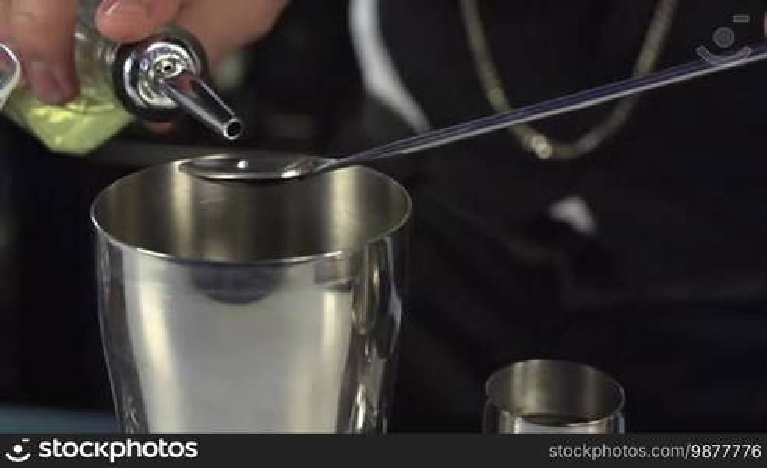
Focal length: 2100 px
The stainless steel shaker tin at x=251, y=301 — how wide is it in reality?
The stainless steel shaker tin at x=251, y=301: about 8.1 cm.

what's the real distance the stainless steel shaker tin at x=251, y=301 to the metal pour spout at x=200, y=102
~11.1 cm

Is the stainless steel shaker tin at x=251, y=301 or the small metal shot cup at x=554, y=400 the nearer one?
The stainless steel shaker tin is closest.

